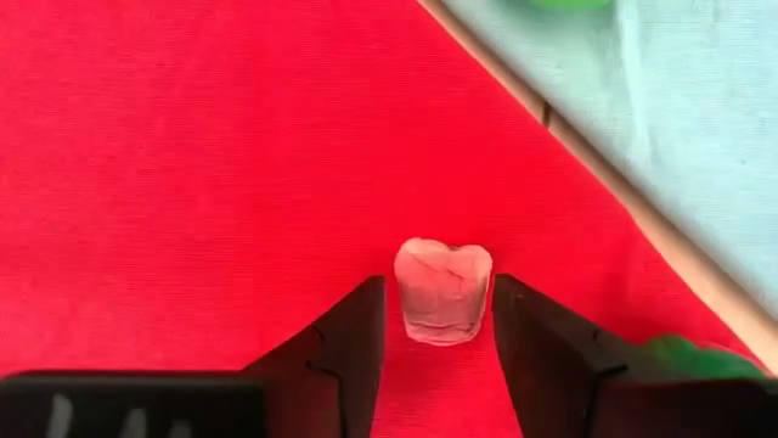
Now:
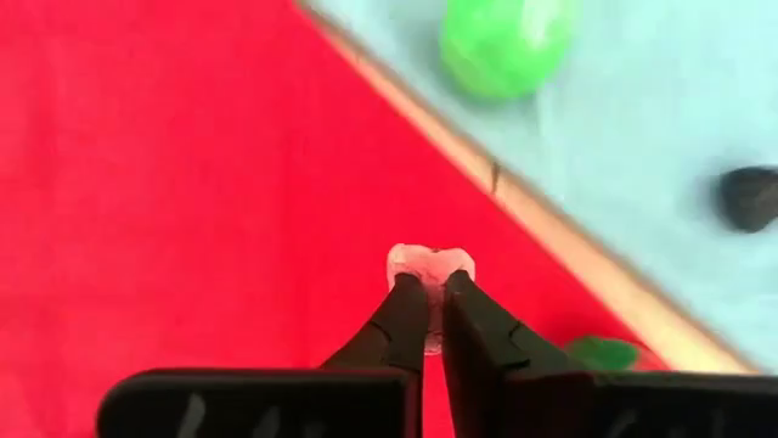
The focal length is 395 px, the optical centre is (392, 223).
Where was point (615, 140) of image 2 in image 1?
[723, 85]
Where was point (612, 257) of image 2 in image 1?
[699, 249]
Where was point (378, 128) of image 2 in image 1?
[388, 41]
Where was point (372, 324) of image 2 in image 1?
on the gripper
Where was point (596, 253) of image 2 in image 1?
[678, 243]
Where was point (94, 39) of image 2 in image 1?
out of view
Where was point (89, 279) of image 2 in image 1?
out of view
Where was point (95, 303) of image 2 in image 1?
out of view
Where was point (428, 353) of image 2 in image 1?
on the gripper
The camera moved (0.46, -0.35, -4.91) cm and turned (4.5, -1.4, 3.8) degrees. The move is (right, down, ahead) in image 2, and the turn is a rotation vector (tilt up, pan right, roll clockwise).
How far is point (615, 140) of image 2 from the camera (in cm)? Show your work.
Same point in image 1: (723, 85)
Lens distortion: small
Without the rotation = (723, 85) rotated by (-4.5, 1.4, -3.8) degrees = (722, 95)
Parallax in x = 722 - 615 = 107 px
Pixels from centre = 722 - 392 = 330 px
Depth = (focal length * move right - pixels from centre * move ahead) / parallax = (395 * 0.46 - 330 * (-4.91)) / 107 = (181.7 - (-1620.3)) / 107 = 1802 / 107 = 16.8 cm
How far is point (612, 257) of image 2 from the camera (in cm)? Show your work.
Same point in image 1: (699, 249)
Lens distortion: small
Without the rotation = (699, 249) rotated by (-4.5, 1.4, -3.8) degrees = (719, 260)
Parallax in x = 719 - 612 = 107 px
Pixels from centre = 719 - 392 = 327 px
Depth = (focal length * move right - pixels from centre * move ahead) / parallax = (395 * 0.46 - 327 * (-4.91)) / 107 = (181.7 - (-1605.57)) / 107 = 1787.27 / 107 = 16.7 cm
